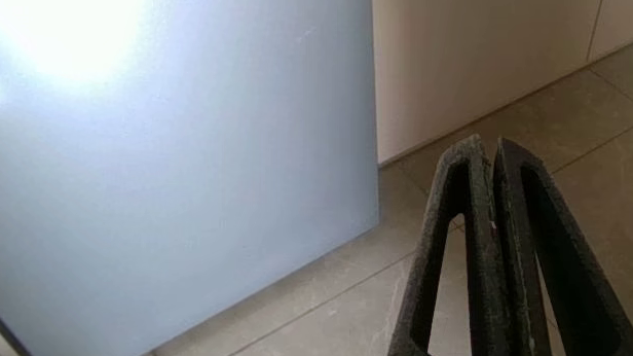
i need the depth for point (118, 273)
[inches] Roughly 40.3 inches.
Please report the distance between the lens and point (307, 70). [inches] Roughly 38.3 inches.
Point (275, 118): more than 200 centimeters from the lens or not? No.
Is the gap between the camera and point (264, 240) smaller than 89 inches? Yes.
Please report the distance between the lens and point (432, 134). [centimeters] Roughly 136.6 centimeters.
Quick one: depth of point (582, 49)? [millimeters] Roughly 1466 millimeters.
